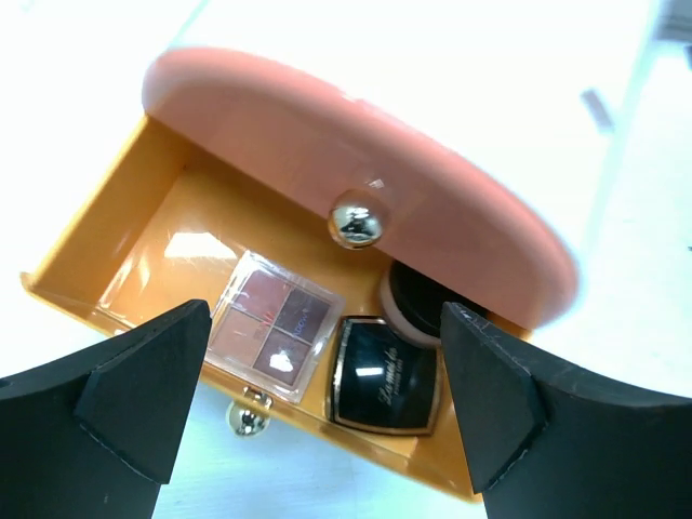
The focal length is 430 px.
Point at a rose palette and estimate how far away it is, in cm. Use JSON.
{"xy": [269, 327], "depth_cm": 25.2}
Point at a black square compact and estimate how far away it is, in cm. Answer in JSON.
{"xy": [385, 374], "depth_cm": 24.7}
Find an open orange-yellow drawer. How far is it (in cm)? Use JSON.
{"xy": [131, 233], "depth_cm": 23.3}
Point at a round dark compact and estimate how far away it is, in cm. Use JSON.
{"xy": [420, 303], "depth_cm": 23.2}
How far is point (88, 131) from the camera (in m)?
0.355
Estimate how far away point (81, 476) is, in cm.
7.9
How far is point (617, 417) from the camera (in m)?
0.054
